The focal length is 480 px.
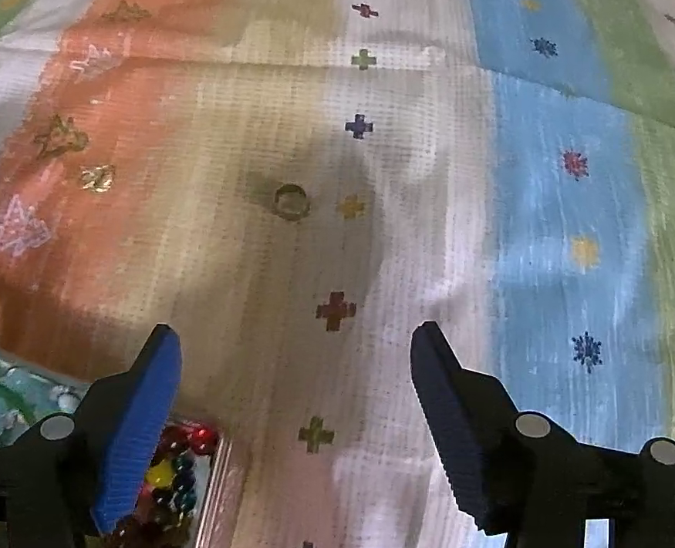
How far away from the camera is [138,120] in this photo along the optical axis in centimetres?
26.7

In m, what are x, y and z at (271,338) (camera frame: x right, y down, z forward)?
(-0.031, 0.031, 0.225)

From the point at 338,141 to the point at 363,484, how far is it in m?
0.184

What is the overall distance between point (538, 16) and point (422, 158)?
0.197m

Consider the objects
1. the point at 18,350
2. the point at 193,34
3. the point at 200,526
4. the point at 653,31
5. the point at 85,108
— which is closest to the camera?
the point at 200,526

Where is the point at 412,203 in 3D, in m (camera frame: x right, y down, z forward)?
(0.041, -0.037, 0.252)

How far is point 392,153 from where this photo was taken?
263 mm

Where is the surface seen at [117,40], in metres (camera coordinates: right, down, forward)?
(-0.161, -0.169, 0.290)

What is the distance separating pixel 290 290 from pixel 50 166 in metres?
0.171

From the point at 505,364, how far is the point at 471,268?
0.053 metres

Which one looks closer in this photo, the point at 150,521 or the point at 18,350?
the point at 150,521

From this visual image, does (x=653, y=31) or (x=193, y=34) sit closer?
(x=193, y=34)

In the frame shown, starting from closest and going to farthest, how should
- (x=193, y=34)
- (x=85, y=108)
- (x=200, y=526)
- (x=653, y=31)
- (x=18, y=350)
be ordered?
(x=200, y=526), (x=18, y=350), (x=85, y=108), (x=193, y=34), (x=653, y=31)

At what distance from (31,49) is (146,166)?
167 millimetres

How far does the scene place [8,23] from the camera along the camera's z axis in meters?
0.296

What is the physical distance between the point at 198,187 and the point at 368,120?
0.350 ft

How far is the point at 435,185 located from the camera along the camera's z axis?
25.7cm

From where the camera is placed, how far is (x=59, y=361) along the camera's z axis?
212mm

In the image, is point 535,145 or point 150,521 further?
point 535,145

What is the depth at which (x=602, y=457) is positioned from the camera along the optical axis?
72 mm

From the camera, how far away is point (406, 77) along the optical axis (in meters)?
0.281

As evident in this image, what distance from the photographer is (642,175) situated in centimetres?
27.2

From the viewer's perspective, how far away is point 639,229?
25.8 centimetres
